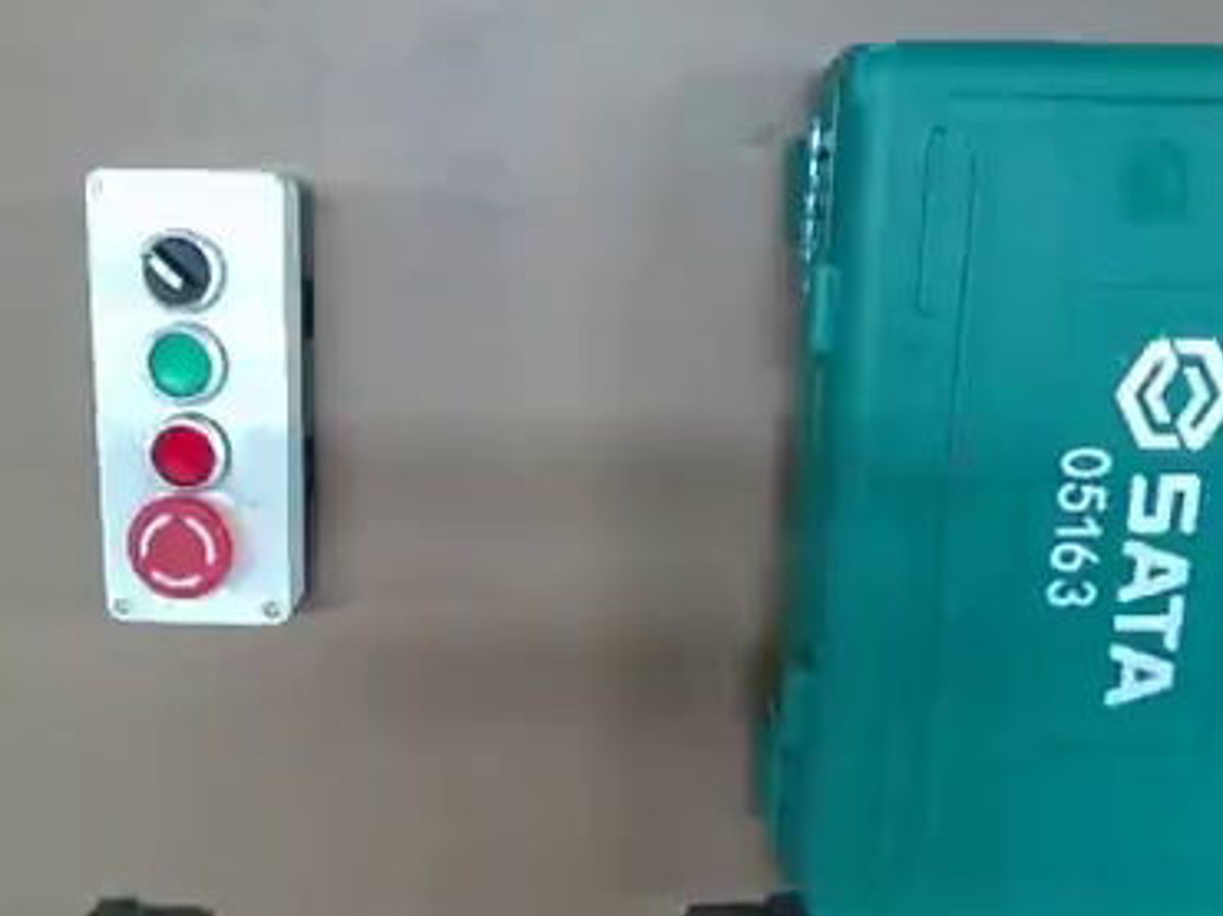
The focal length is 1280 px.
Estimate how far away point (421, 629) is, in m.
0.56
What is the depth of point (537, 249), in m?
0.52
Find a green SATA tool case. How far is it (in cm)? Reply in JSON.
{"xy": [1161, 312], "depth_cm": 45.7}
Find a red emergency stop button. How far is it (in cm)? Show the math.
Position in the image: (176, 534)
Edge pixels: (130, 547), (233, 547)
Apparent size = 233 - 130 = 103 px
True size ≈ 3.8 cm
Depth = focal length · true size / apparent size = 1280 · 3.8 / 103 = 47.2 cm
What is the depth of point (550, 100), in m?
0.51
